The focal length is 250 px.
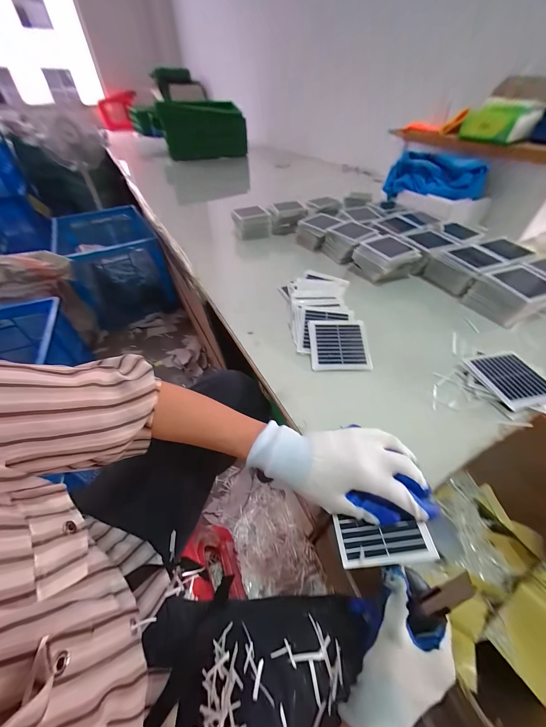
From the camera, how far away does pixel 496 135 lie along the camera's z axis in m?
0.64

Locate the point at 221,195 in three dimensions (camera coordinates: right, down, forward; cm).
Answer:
(-42.3, -138.5, 206.4)

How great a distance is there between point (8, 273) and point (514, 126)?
1.78 metres

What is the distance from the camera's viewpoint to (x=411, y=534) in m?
0.25

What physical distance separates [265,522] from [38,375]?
89.1 cm

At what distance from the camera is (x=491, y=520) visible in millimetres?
675

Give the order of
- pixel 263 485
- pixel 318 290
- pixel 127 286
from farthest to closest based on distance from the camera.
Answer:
pixel 127 286
pixel 263 485
pixel 318 290

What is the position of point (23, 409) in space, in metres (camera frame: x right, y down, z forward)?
(-0.192, 0.035, 0.193)

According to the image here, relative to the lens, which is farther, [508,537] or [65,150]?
[65,150]

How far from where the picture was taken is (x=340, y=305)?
46.7cm

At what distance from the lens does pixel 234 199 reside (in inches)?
81.36

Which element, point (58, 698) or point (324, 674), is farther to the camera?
point (324, 674)

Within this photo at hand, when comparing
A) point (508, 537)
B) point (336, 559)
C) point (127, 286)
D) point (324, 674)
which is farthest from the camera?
point (127, 286)

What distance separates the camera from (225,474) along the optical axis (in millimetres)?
1055

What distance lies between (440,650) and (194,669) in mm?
278

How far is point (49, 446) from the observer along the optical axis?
210 mm

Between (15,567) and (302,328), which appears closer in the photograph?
(15,567)

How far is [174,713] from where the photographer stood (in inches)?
10.74

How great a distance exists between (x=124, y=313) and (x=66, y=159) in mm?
1274

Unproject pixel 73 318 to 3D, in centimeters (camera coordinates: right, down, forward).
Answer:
(-103.6, -23.2, 130.2)

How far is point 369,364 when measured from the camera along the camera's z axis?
0.40 metres

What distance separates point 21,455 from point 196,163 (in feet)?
7.45

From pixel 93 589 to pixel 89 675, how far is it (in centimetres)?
5.5
